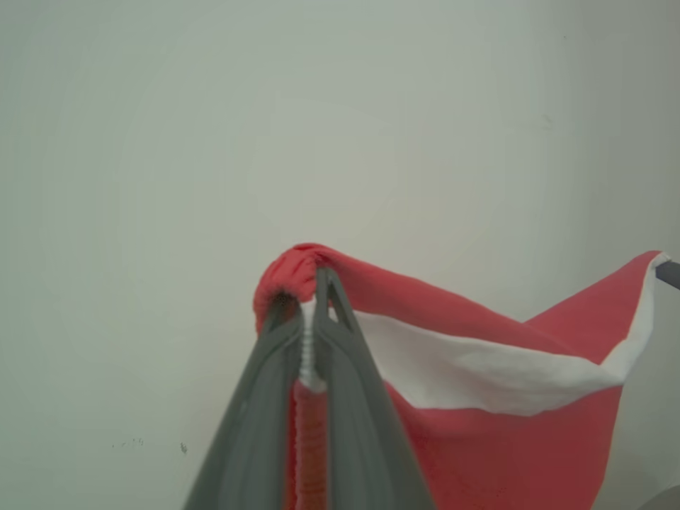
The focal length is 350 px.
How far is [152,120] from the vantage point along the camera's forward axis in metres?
0.33

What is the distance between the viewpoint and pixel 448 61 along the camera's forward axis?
0.52 meters

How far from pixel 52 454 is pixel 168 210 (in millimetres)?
193

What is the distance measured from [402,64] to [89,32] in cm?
37.3

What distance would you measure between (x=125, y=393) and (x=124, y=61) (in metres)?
0.32

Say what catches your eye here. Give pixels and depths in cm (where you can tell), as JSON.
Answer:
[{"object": "plain pale wall", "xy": [63, 178], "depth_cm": 22.8}, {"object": "white band", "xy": [473, 369]}, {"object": "garment", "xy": [487, 433]}]

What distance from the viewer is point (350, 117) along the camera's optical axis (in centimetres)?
45.5

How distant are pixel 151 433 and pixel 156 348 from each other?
6.5cm

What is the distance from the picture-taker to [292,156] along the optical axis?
0.41 meters

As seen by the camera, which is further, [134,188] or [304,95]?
[304,95]

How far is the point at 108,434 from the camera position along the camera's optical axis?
0.22m

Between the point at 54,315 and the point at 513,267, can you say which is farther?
the point at 513,267

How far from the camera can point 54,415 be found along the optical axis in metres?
0.21

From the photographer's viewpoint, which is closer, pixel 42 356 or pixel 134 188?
pixel 42 356

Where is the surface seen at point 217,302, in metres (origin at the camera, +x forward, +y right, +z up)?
(0.267, -0.099, -0.039)

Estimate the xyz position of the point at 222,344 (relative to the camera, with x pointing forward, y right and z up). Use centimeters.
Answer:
(26.8, -9.5, -7.3)

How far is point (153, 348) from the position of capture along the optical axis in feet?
0.79

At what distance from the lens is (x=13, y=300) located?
198 mm
